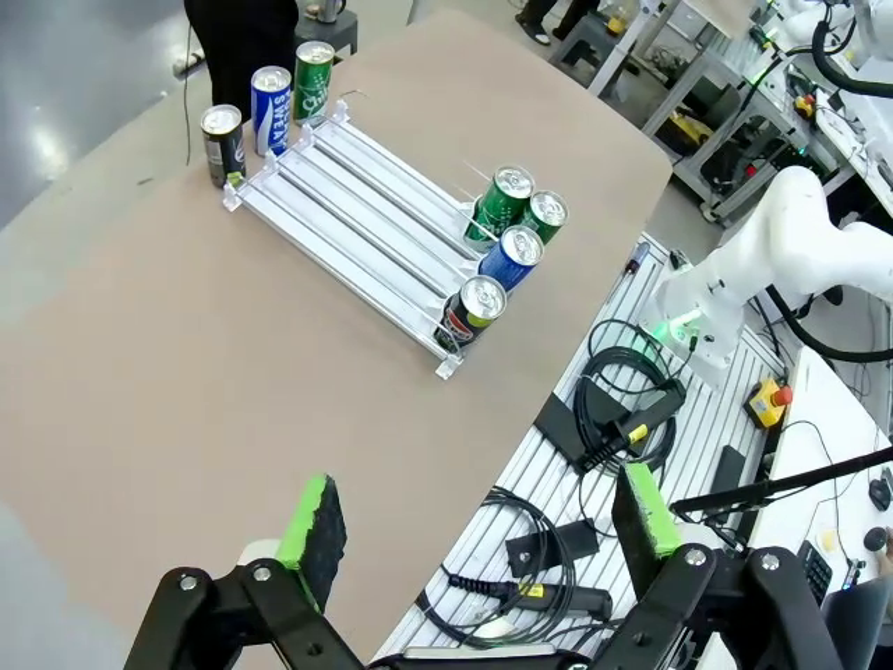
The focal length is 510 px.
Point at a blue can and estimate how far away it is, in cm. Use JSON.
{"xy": [509, 261], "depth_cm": 54.5}
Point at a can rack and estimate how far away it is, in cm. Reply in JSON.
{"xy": [339, 196], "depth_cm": 66.9}
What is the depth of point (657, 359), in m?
0.913
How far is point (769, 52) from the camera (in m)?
1.879
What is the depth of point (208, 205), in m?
0.613
